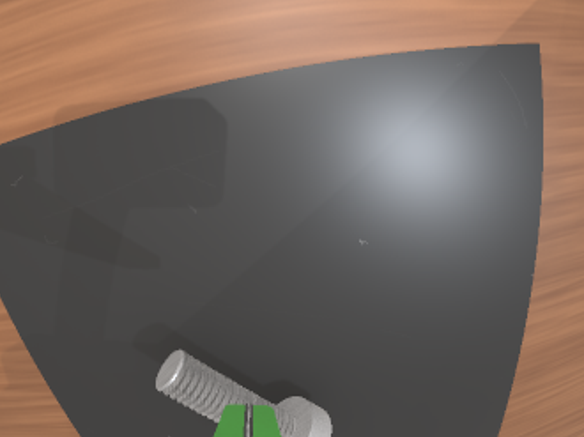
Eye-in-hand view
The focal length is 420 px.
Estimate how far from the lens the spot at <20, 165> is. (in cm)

13.7

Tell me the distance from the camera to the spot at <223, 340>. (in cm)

17.7

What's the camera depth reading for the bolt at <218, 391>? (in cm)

15.6

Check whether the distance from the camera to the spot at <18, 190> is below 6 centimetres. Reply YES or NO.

NO

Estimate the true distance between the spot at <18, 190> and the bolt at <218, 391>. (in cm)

11.3

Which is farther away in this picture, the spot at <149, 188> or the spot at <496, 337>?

spot at <496, 337>

